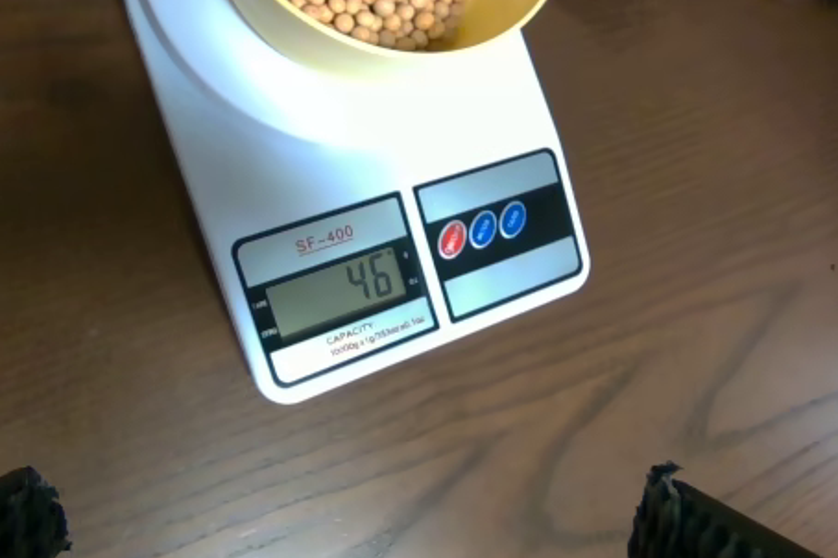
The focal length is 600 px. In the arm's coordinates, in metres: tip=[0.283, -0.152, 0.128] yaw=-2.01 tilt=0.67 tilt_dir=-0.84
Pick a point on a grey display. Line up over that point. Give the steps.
Grey display: at (357, 283)
Spot straight below the gripper: (242, 443)
Offset right in the image: about 0.038 m
Offset up in the image: about 0.059 m
Image right, in the arm's axes = (cos(yaw), sin(yaw)) = (cos(-2.01), sin(-2.01)) = (-0.425, -0.905)
Image up, in the arm's axes = (-sin(yaw), cos(yaw)) = (0.905, -0.425)
Move = offset right * image right + offset up * image up = 0.038 * (-0.425, -0.905) + 0.059 * (0.905, -0.425) = (0.037, -0.059) m
Target = tip + move = (0.283, -0.152) + (0.037, -0.059) = (0.320, -0.211) m
Length of the move = sqrt(0.037^2 + (-0.059)^2) = 0.070 m
Lined up before moving (within 0.02 m)? 0.070 >= 0.02, so no
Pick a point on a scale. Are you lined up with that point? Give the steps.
Scale: at (381, 189)
Spot straight below the gripper: (242, 443)
Offset right in the image: about 0.045 m
Offset up in the image: about 0.094 m
Image right, in the arm's axes = (cos(yaw), sin(yaw)) = (cos(-2.01), sin(-2.01)) = (-0.425, -0.905)
Image up, in the arm's axes = (-sin(yaw), cos(yaw)) = (0.905, -0.425)
Move = offset right * image right + offset up * image up = 0.045 * (-0.425, -0.905) + 0.094 * (0.905, -0.425) = (0.066, -0.081) m
Target = tip + move = (0.283, -0.152) + (0.066, -0.081) = (0.349, -0.233) m
Length of the move = sqrt(0.066^2 + (-0.081)^2) = 0.104 m
Lined up (within 0.02 m)? 0.104 >= 0.02, so no
